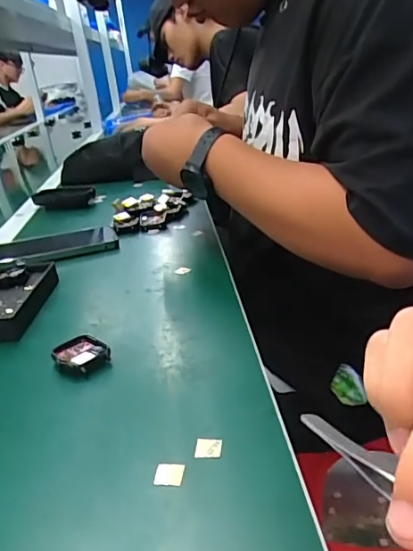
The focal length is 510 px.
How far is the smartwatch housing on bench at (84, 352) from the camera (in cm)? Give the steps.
Opposite edges: (51, 354), (110, 354)
Physical size: about 4.8 cm
Size in the image = 110 - 51 = 59 px
Distance from the camera = focal length * physical size / size in the image = 510 * 4.8 / 59 = 41.5 cm
